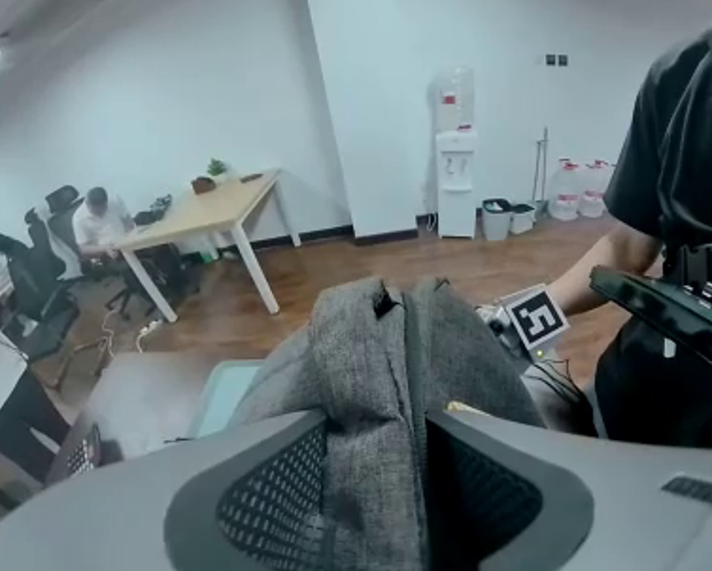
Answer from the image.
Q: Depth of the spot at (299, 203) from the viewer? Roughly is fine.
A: 96 in
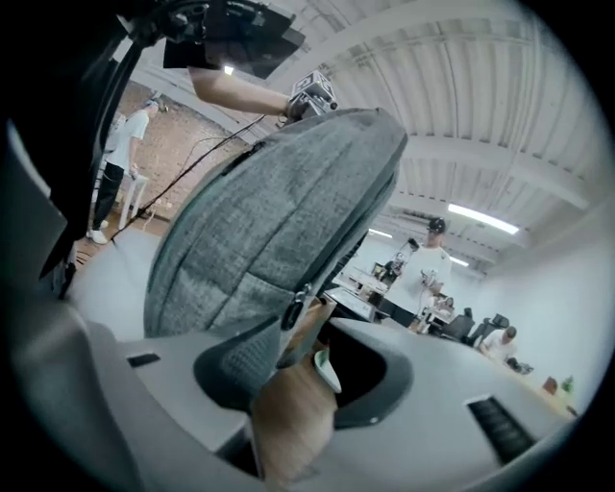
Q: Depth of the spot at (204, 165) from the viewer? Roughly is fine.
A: 98 in
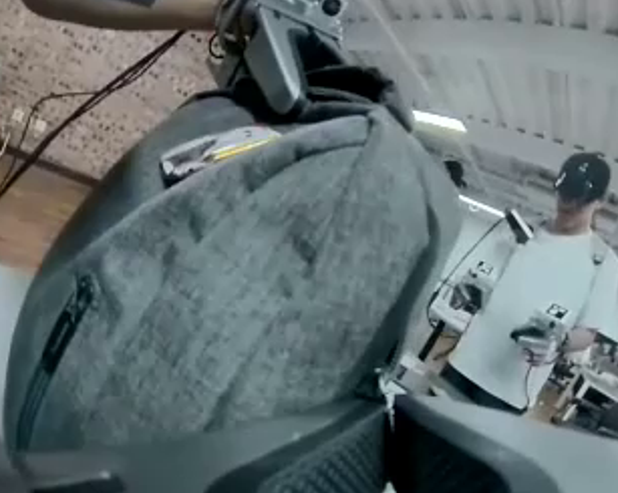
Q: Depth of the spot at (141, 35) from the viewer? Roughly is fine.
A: 100 in
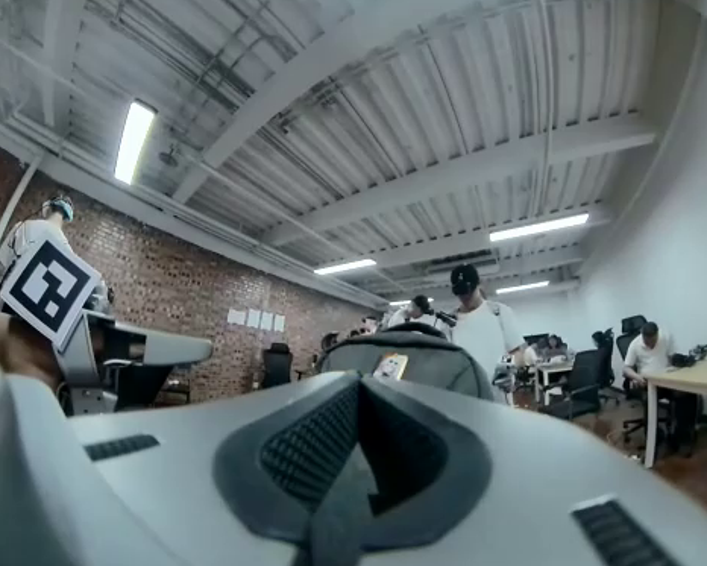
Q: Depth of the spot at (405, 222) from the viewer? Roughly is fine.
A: 130 in
